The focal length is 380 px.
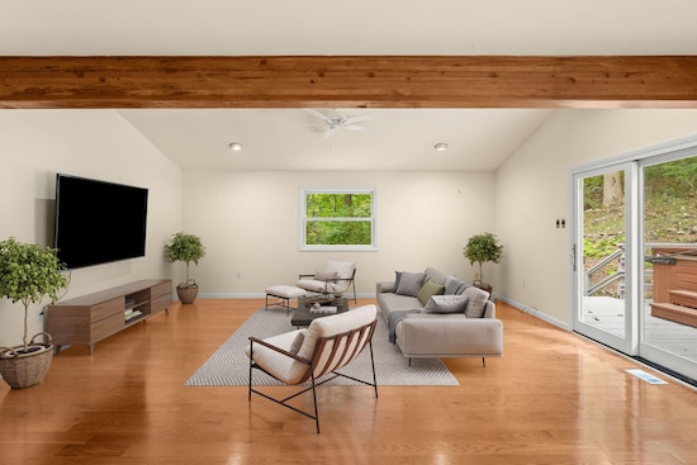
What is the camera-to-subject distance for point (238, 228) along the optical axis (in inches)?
290

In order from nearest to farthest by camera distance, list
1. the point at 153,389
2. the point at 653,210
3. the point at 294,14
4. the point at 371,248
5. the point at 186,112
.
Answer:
the point at 294,14
the point at 153,389
the point at 653,210
the point at 186,112
the point at 371,248

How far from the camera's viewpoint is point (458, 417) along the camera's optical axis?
2759 millimetres

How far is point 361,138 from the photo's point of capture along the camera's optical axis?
6.11 m

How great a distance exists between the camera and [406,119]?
18.0ft

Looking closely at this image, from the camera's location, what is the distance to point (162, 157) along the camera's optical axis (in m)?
6.57

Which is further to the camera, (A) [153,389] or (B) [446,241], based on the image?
(B) [446,241]

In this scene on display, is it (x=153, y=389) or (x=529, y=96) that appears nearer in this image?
(x=529, y=96)

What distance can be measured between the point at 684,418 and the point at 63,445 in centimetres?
425

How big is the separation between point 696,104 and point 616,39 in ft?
2.53

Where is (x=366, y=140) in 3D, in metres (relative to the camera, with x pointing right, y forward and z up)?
(0.29, 6.14, 1.50)

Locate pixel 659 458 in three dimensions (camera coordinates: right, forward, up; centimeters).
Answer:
(187, 230, -136)

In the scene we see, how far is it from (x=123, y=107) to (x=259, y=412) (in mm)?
2389

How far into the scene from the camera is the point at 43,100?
2426 millimetres

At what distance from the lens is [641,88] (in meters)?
2.45

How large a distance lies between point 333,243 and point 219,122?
3157mm

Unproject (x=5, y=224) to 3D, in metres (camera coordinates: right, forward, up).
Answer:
(-3.23, 3.52, 0.07)

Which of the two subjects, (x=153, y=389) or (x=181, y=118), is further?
(x=181, y=118)

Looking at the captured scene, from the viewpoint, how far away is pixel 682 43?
2341 mm

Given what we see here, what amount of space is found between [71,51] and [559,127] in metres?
5.46

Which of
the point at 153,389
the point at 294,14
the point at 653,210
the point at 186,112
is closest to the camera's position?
the point at 294,14

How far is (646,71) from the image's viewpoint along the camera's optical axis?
2.46 meters

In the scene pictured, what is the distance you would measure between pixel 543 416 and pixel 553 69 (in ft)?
7.98
